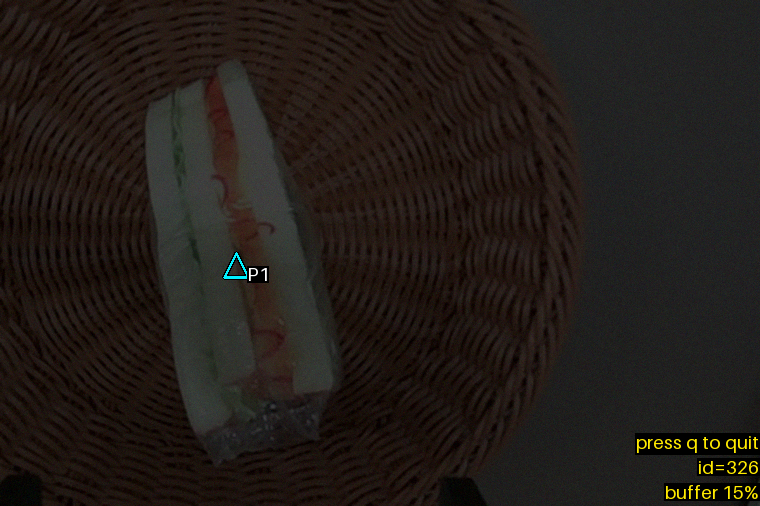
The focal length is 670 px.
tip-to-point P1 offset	Left 0.7 cm, up 4.4 cm, forward 6.9 cm.
